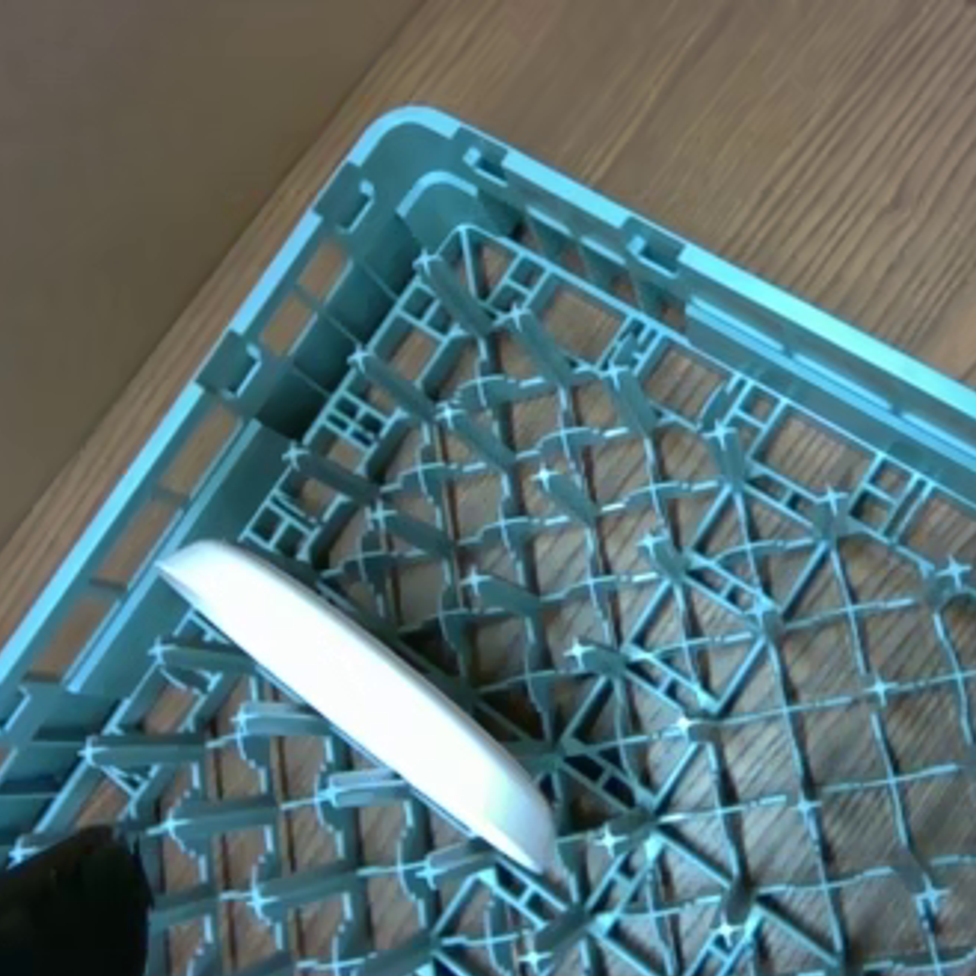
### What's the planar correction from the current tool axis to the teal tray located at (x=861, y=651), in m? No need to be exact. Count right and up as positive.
(+0.12, -0.16)

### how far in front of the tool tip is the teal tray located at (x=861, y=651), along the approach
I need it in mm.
304

